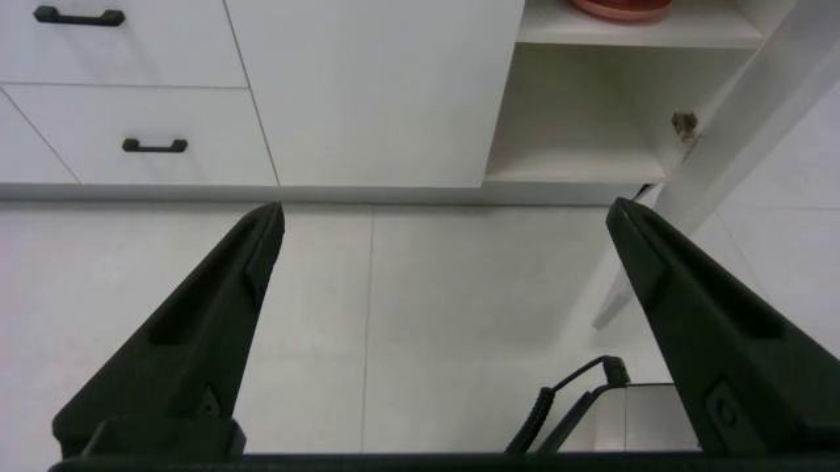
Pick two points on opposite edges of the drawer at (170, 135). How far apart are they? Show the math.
True size ≈ 34.2 cm
Edges: (41, 133), (263, 138)
Size in pixels = √((263 - 41)² + (138 - 133)²) = 222 px
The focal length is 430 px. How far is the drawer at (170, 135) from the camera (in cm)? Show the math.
Depth = focal length · true size / size in pixels = 430 · 34.2 / 222 = 66.2 cm
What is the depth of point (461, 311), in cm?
73.0
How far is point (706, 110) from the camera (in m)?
0.676
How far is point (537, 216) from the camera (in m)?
0.861
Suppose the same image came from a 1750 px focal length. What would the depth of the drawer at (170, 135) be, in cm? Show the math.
Depth = focal length · true size / size in pixels = 1750 · 34.2 / 222 = 269.6 cm
